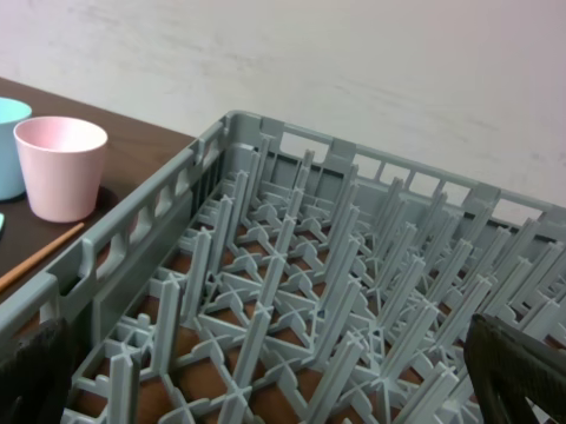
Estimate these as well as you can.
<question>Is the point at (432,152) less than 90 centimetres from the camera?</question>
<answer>Yes</answer>
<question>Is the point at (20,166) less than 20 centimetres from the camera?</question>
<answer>No</answer>
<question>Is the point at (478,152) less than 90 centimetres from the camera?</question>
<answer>Yes</answer>
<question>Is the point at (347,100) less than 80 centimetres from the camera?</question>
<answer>Yes</answer>
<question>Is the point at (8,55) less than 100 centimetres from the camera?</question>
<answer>Yes</answer>
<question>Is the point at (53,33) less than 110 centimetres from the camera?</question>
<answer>Yes</answer>
